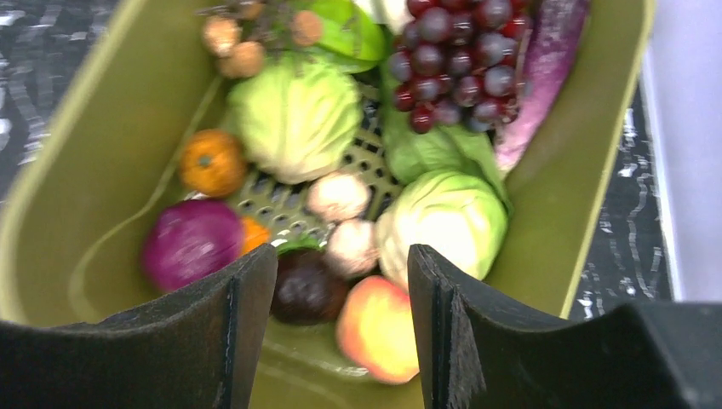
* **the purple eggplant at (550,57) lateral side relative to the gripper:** right
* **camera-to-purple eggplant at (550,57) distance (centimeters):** 26.7
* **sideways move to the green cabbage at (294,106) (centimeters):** left: 3.5
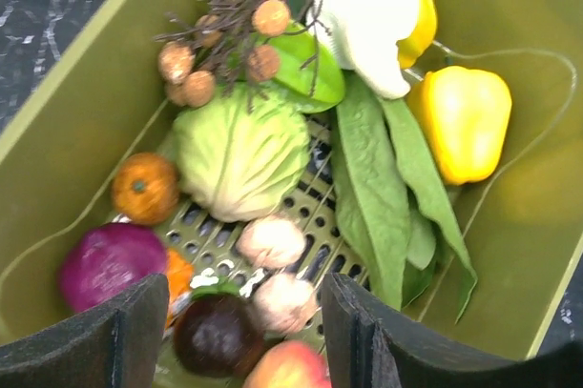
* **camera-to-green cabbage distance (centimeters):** 26.5
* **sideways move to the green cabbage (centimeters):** left: 0.5
